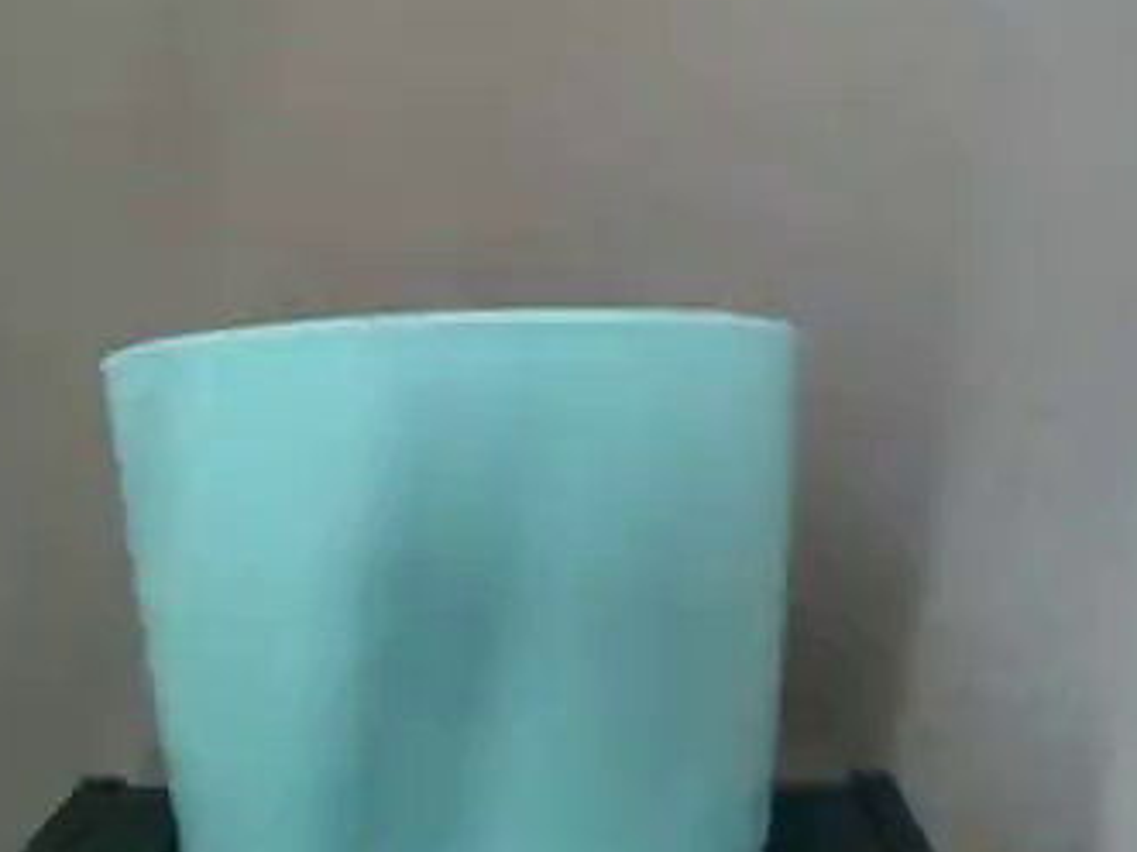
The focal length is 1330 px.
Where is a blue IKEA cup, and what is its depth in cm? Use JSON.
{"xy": [465, 558], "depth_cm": 11.5}
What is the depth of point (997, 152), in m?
0.18
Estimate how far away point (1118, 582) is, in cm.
17.0
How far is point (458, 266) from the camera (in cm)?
19.0
